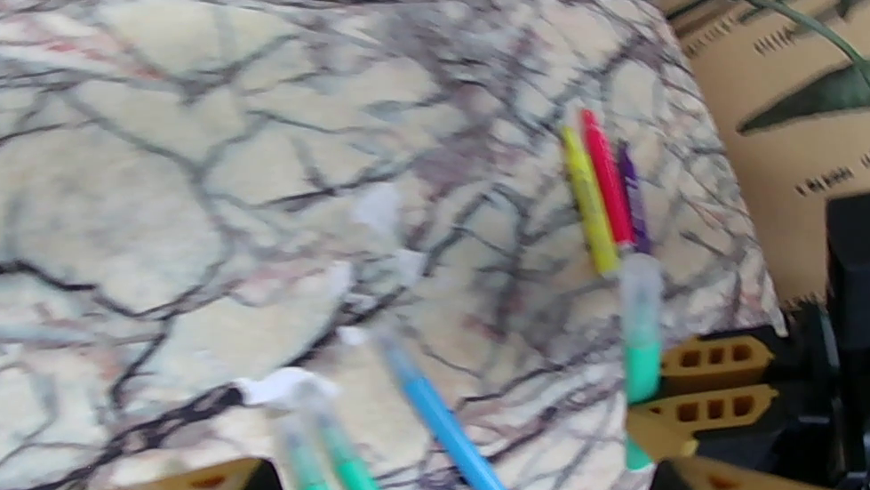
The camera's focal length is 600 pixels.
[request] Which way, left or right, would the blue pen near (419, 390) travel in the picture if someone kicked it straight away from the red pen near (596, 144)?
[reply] left
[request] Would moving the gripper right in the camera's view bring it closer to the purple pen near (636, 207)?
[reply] yes
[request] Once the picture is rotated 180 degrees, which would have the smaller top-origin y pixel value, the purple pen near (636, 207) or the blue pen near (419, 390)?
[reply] the blue pen
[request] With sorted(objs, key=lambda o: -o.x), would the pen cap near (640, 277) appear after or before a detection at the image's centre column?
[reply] before
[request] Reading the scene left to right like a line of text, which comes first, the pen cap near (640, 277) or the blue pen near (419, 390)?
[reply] the blue pen
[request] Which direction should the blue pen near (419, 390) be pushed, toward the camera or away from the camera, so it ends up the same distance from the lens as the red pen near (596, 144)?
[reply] away from the camera
